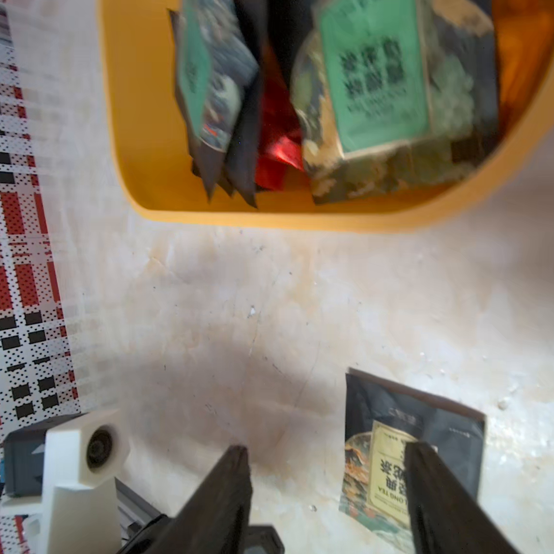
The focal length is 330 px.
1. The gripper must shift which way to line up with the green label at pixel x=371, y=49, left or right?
right
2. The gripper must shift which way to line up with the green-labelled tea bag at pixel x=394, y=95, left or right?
right
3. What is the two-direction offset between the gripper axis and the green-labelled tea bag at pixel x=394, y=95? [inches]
right 1.0 in, up 3.7 in
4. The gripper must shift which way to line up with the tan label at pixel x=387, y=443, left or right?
right
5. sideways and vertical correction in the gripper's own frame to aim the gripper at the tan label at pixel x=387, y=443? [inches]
right 1.5 in, down 2.9 in
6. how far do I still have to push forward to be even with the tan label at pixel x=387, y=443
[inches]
about 2.8 in
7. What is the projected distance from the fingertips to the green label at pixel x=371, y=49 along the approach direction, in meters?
about 0.078 m
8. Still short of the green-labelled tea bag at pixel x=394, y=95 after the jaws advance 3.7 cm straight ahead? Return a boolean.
true
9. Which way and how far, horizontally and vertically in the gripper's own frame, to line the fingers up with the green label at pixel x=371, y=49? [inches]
right 0.6 in, up 4.2 in
